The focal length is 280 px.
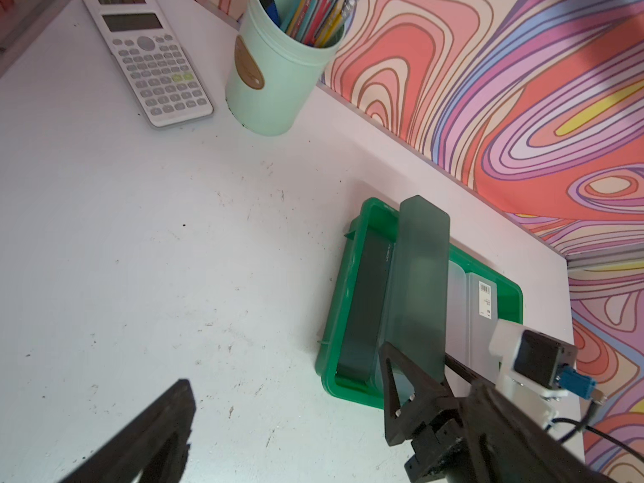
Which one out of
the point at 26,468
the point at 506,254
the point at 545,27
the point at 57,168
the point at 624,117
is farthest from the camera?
the point at 506,254

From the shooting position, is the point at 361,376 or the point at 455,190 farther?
the point at 455,190

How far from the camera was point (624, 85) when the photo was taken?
400mm

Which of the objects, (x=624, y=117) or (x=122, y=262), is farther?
(x=624, y=117)

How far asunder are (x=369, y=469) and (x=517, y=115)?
0.57 meters

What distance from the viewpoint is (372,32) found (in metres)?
0.42

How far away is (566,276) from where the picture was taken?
0.74 meters

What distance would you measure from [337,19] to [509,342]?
13.27 inches

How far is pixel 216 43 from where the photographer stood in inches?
16.26

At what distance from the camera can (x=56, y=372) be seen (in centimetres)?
26.4

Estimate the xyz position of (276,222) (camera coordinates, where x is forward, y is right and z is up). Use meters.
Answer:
(0.394, -0.062, 0.025)

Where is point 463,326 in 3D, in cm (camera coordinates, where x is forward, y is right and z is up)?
(46.3, 23.5, -13.1)

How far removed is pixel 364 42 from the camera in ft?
1.44

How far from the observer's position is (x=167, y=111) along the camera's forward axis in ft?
1.13

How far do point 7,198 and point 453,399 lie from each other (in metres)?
0.44

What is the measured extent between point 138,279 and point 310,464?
0.28 metres

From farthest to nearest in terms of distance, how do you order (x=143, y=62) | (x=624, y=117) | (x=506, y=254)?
(x=506, y=254)
(x=624, y=117)
(x=143, y=62)

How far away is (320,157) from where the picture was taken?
0.45 meters

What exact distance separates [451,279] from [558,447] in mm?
440

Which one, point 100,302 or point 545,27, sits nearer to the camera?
point 100,302

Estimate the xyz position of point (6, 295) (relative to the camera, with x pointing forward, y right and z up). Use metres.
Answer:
(0.260, -0.282, -0.045)

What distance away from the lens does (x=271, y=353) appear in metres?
0.35

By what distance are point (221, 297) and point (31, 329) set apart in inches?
6.43
